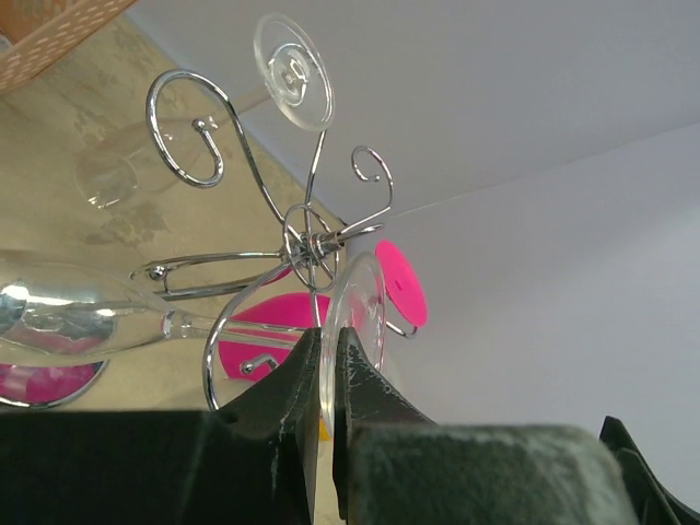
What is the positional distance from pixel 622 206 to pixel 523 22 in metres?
0.406

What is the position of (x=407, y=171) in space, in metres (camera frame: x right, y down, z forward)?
(0.112, -0.205, 0.918)

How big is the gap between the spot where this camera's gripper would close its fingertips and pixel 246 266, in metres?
0.579

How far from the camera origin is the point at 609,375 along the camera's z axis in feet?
2.358

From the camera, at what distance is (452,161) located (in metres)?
0.894

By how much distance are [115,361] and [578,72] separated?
31.58 inches

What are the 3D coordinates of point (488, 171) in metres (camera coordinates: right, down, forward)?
(0.288, -0.206, 0.919)

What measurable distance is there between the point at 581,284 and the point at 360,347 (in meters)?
0.793

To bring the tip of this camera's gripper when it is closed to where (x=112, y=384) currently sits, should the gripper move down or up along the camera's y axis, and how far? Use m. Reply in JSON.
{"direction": "down", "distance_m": 0.103}

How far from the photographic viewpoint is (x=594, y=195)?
84.4 cm

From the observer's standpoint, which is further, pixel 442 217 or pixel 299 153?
pixel 442 217

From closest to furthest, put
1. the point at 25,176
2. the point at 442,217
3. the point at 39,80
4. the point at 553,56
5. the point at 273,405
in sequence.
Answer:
1. the point at 273,405
2. the point at 25,176
3. the point at 39,80
4. the point at 553,56
5. the point at 442,217

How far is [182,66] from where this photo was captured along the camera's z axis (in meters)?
0.673

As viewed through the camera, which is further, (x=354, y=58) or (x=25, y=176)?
(x=354, y=58)

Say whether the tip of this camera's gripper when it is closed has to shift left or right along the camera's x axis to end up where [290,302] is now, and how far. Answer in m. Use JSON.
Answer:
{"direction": "left", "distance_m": 0.047}

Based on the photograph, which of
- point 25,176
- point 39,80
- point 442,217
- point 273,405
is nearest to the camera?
point 273,405

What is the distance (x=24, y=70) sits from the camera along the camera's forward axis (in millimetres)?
386

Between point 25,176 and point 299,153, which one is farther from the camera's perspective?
point 299,153

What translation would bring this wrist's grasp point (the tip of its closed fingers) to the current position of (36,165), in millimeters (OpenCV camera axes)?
(-325, -130, 291)

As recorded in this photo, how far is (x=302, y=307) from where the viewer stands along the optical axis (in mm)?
355

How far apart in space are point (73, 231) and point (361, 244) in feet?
2.330

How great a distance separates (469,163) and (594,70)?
275 mm

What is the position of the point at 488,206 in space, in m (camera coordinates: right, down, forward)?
(0.298, -0.135, 0.954)

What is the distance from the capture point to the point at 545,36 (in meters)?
0.646

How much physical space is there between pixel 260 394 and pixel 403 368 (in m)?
0.845

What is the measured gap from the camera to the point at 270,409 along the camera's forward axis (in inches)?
3.12

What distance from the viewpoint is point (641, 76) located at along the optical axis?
70.6cm
